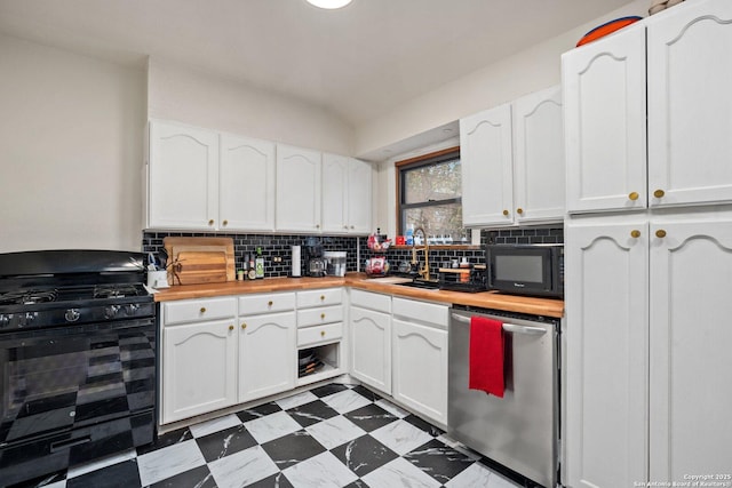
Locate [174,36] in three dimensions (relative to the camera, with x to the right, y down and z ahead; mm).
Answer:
(-1218, -1323, 2240)

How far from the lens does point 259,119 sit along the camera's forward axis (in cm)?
296

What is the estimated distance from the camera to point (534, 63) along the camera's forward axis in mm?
2156

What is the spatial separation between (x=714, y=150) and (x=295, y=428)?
2402 millimetres

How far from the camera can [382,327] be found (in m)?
2.51

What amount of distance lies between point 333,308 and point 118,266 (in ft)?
4.91

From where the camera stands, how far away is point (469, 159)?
2.30 metres

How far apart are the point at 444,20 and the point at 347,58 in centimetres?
76

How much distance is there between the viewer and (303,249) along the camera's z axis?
10.6 ft

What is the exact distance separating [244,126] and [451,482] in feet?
9.19

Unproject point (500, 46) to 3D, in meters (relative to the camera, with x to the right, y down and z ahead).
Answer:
(0.84, -1.24, 2.21)

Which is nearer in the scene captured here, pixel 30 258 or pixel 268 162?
pixel 30 258

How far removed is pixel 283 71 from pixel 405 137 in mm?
1088

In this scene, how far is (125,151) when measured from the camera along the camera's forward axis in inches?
102

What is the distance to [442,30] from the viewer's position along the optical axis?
216cm

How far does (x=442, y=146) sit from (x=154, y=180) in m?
2.20

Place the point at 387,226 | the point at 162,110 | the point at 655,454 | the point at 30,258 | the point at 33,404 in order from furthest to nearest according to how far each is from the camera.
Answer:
the point at 387,226, the point at 162,110, the point at 30,258, the point at 33,404, the point at 655,454

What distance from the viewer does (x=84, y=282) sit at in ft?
7.24

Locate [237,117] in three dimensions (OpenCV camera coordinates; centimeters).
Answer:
(-104, -103, 285)

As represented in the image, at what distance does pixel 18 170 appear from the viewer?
225cm

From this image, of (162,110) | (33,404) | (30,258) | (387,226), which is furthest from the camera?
(387,226)

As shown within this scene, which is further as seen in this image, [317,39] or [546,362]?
[317,39]

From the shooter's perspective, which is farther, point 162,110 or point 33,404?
point 162,110
